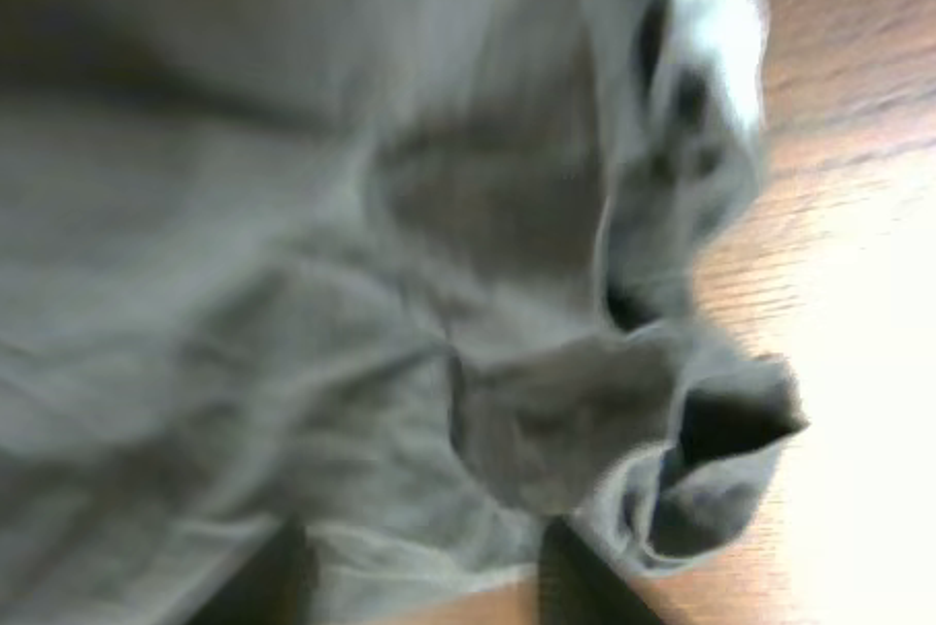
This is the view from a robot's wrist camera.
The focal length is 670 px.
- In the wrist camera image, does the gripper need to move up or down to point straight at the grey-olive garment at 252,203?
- up
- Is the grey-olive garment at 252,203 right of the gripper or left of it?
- left
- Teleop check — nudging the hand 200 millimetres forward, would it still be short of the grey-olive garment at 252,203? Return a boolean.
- false
